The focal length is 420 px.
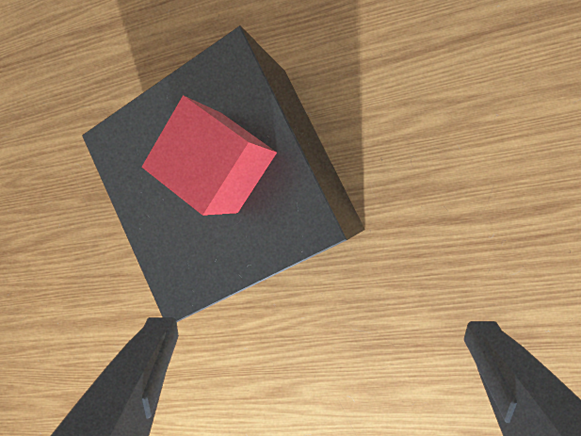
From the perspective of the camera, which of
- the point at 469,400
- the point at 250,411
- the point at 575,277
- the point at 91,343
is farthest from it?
the point at 91,343

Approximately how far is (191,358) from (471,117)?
278 mm

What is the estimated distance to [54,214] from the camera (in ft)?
1.235

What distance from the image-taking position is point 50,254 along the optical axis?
0.379m

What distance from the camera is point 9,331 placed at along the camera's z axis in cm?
39.7

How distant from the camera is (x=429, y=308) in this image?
287mm

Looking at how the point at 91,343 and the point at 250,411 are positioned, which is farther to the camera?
the point at 91,343

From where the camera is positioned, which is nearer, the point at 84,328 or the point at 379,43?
the point at 379,43

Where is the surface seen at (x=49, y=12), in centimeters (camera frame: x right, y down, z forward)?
(-21.4, -18.2, 36.9)

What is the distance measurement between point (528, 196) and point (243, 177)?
0.610 feet

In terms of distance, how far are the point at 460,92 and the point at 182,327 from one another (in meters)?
0.274

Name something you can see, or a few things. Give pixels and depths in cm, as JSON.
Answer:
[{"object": "cube", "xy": [207, 159], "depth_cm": 19.3}, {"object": "box", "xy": [272, 213], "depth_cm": 22.7}]

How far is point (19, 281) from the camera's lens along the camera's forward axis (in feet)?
1.283

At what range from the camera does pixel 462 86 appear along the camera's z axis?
10.85 inches

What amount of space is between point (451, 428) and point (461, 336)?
6.5cm

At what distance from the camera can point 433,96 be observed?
28.1cm

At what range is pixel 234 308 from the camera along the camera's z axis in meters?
0.329

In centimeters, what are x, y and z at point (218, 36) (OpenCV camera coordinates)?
(-5.6, -14.1, 32.4)
